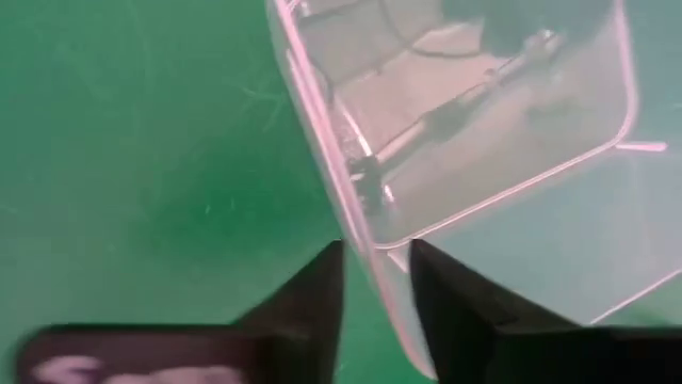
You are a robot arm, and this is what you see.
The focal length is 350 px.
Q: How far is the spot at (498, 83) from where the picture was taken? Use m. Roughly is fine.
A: 0.17 m
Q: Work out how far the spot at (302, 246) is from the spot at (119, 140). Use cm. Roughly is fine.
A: 8 cm
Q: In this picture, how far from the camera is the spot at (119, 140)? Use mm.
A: 123 mm
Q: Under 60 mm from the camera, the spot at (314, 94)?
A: Nope
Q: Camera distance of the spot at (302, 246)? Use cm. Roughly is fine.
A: 15 cm
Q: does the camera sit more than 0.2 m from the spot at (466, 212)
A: Nope
